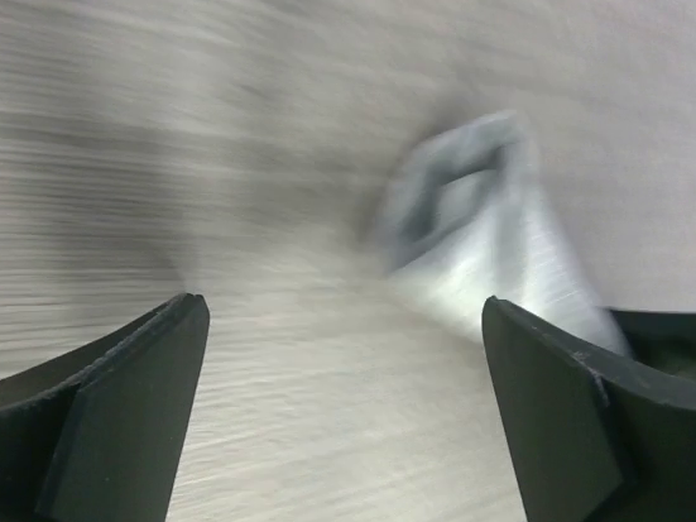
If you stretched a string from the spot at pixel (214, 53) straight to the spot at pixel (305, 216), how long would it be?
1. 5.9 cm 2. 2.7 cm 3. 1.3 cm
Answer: 1. 5.9 cm
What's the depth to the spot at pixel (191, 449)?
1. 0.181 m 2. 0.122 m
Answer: 1. 0.181 m
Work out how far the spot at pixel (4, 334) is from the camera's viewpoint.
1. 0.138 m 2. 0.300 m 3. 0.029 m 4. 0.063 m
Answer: 1. 0.138 m
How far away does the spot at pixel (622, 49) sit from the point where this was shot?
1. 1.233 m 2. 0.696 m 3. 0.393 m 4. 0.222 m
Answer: 4. 0.222 m
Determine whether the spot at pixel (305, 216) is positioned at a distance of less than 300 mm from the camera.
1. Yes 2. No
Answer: 1. Yes
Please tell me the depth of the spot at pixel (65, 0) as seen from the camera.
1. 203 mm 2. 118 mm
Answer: 2. 118 mm
